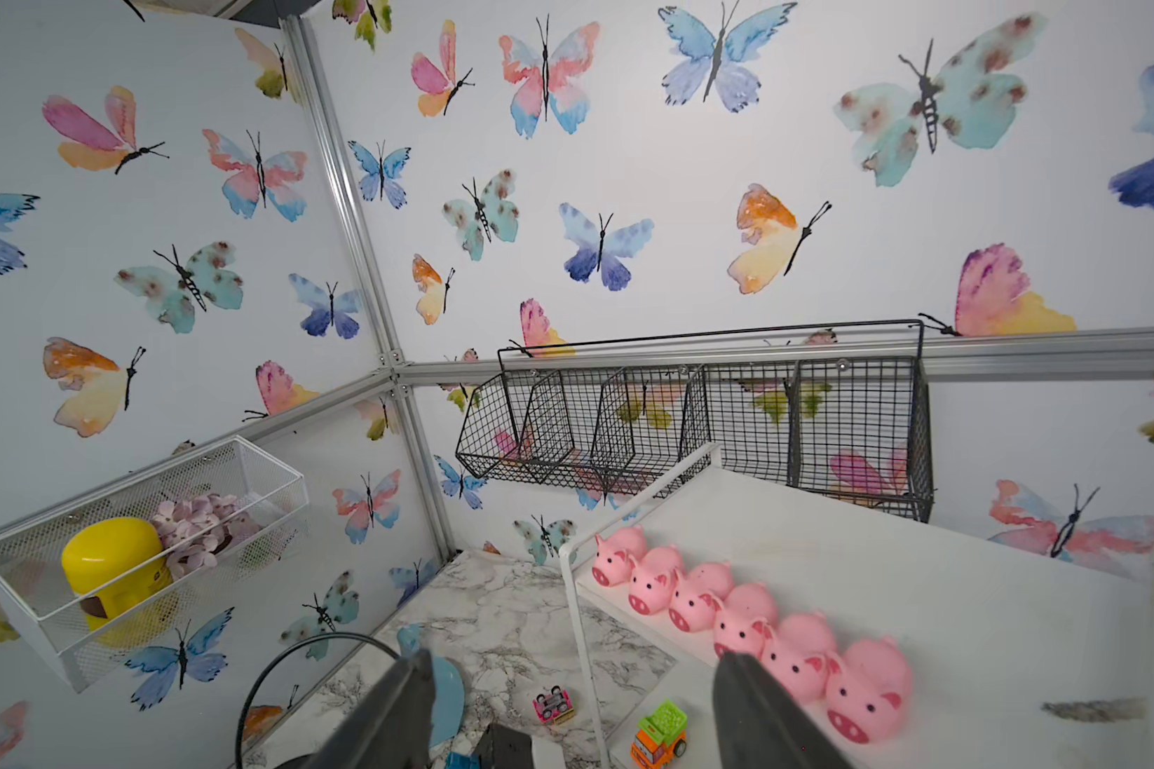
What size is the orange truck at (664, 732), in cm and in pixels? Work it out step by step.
Real size ≈ 5.5 cm
Endpoints: (636, 762), (684, 713)
Size in the image = √((684 − 636)² + (762 − 713)²) = 69 px
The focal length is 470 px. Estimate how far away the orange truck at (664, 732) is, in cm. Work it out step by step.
Depth = focal length × real size / size in the image = 470 × 5.5 / 69 = 37.5 cm
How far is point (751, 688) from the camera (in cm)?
7.8
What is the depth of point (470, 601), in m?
0.876
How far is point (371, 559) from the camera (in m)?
0.918
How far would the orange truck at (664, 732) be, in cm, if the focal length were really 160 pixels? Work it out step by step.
Depth = focal length × real size / size in the image = 160 × 5.5 / 69 = 12.8 cm
